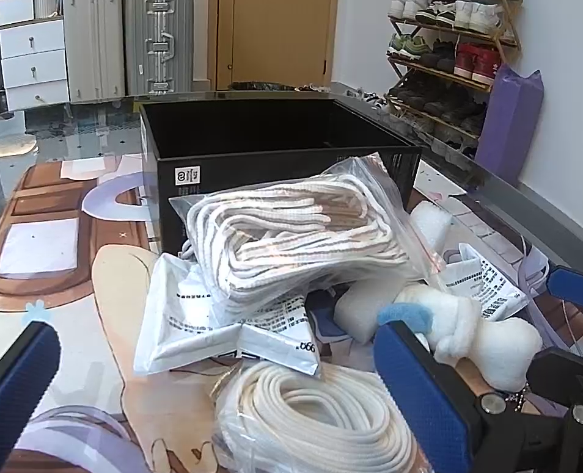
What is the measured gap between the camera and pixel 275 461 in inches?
4.36

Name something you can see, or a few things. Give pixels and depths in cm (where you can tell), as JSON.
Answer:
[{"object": "packet", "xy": [211, 334], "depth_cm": 13.6}, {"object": "box", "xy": [280, 168], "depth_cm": 20.1}, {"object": "bagged cords", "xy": [299, 237]}, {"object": "rope coil", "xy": [318, 426]}]

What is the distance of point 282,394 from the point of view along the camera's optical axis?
5.29 inches

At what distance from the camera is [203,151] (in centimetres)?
29.5

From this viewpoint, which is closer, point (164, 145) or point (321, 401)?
point (321, 401)

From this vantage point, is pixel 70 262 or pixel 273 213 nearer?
pixel 273 213

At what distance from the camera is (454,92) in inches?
62.48

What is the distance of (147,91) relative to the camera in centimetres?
169.3

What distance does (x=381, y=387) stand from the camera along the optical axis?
5.88 inches

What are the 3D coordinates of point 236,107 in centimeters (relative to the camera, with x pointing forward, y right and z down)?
(28.7, -4.2, -10.4)

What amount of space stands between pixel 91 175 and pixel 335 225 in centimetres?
24.3

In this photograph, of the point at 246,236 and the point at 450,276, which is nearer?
the point at 246,236

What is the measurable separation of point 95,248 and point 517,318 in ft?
0.837

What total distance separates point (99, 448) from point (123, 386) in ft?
0.111

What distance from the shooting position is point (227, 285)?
0.456 ft

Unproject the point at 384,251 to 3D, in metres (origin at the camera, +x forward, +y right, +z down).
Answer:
(0.172, 0.044, 0.007)

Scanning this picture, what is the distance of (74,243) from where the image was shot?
0.219 metres

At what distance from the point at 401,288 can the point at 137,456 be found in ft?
0.468
